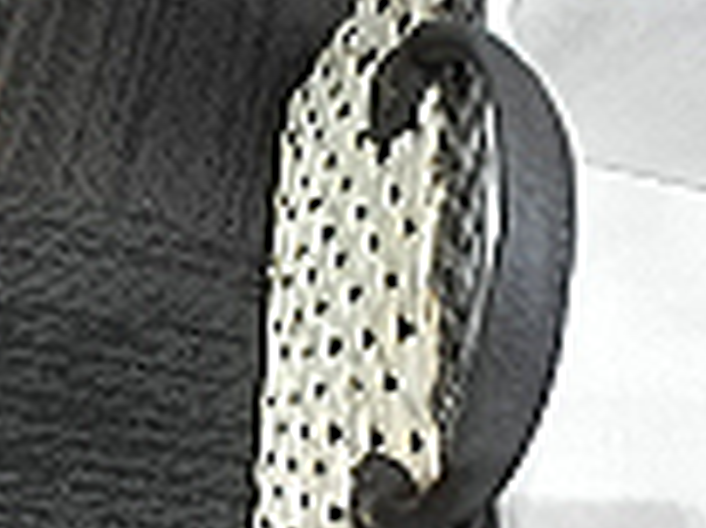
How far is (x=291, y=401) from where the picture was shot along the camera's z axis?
0.261 m

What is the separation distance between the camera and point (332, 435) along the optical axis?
21.8 cm

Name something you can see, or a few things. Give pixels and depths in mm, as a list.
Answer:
- dark loop handle [524,277]: 109 mm
- cream woven basket [346,312]: 218 mm

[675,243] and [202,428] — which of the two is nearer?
[202,428]

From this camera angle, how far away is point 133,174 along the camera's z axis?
0.303m

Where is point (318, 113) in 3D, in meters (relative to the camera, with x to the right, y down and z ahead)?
(-0.016, -0.067, 0.278)

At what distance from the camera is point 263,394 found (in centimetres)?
29.8

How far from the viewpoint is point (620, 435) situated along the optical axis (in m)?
0.369

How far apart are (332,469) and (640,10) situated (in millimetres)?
214

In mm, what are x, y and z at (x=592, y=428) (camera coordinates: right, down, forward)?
(141, 97, 362)

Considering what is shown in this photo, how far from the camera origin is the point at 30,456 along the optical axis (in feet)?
0.843

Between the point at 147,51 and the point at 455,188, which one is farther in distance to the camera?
the point at 147,51

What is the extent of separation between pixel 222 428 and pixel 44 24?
219 millimetres

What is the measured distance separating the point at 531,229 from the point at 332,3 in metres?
0.308

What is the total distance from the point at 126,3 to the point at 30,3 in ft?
0.152

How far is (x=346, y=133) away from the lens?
242 mm

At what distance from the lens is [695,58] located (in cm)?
28.5

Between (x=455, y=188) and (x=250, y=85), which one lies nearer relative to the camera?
(x=455, y=188)
